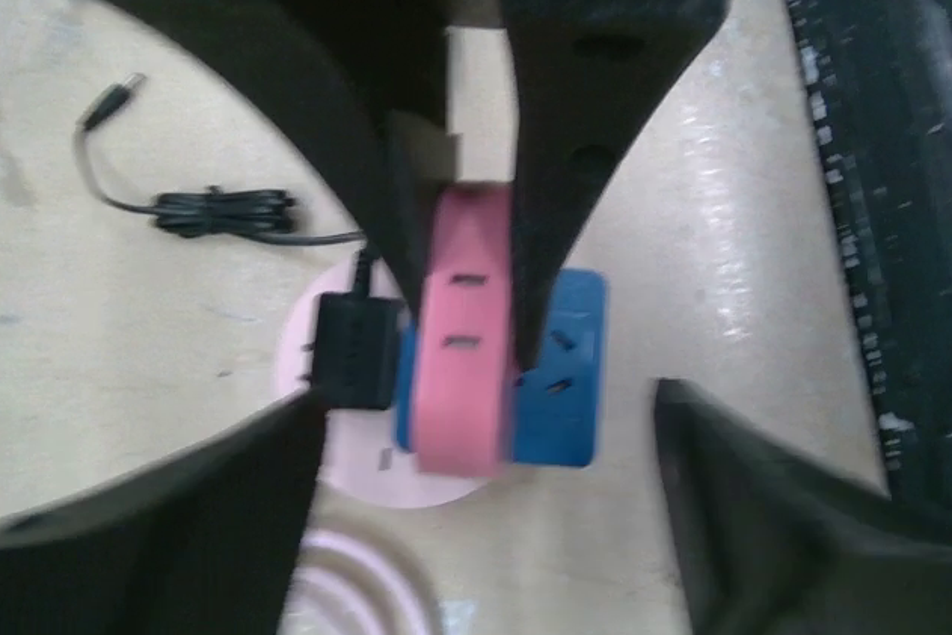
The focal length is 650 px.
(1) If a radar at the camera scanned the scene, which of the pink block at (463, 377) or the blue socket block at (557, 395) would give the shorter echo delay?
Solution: The pink block.
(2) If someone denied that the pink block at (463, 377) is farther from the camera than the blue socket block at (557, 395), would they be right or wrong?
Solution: Right.
